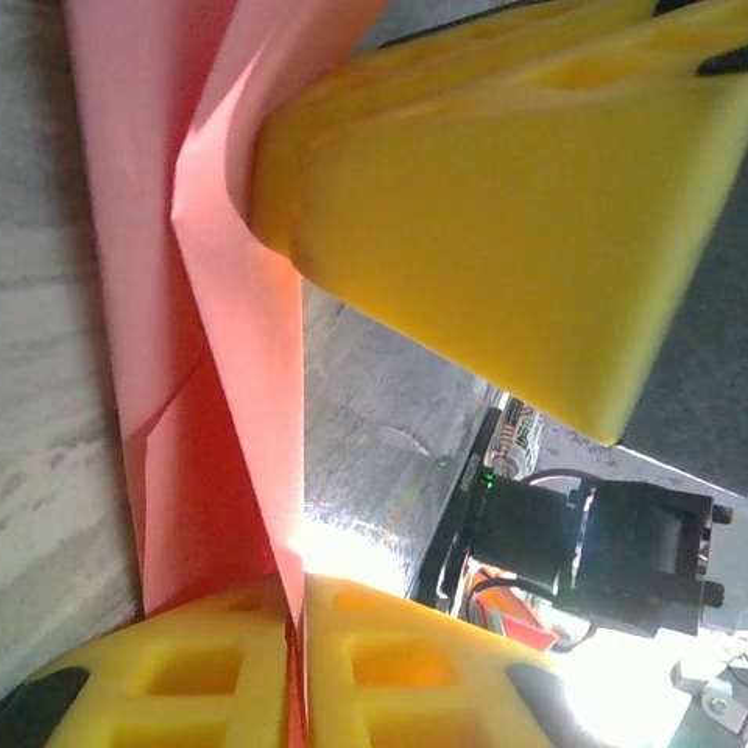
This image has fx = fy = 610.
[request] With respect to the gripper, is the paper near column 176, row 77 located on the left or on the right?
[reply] Left
